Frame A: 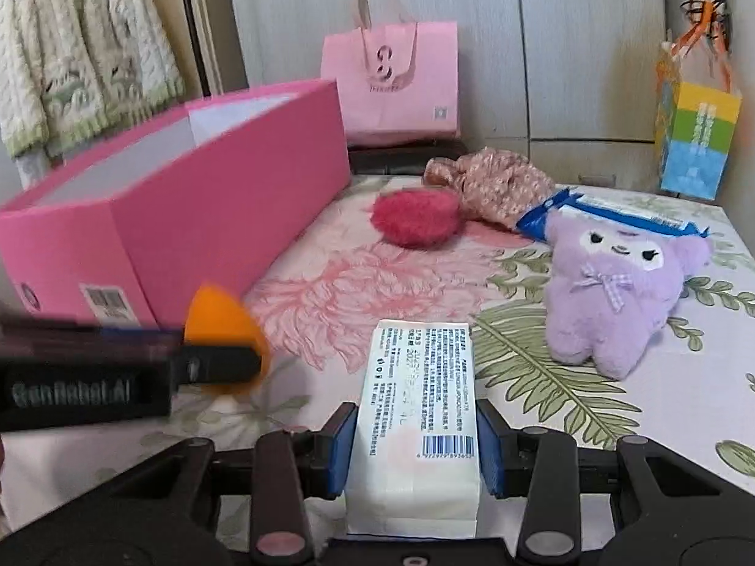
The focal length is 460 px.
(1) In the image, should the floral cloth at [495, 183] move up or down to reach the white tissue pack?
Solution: down
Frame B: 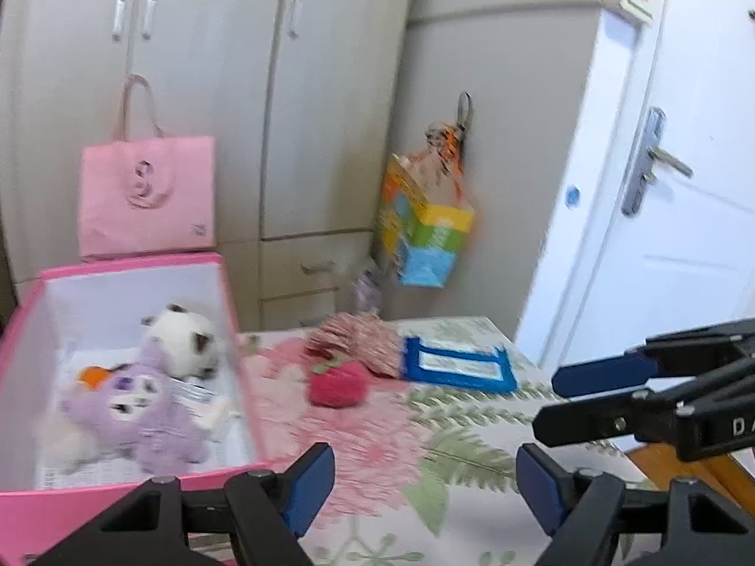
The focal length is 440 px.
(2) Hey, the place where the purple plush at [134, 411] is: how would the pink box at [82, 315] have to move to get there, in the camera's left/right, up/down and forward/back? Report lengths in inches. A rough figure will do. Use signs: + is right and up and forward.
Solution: 5, -3, -3
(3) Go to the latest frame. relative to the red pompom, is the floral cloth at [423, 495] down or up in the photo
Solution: down
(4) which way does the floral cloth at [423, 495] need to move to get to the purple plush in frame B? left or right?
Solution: left
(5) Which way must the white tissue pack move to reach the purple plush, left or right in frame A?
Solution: right
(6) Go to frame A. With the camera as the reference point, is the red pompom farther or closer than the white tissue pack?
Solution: farther
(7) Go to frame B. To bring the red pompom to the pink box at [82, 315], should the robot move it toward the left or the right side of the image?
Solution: left
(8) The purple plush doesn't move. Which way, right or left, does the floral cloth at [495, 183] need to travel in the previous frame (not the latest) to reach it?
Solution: right
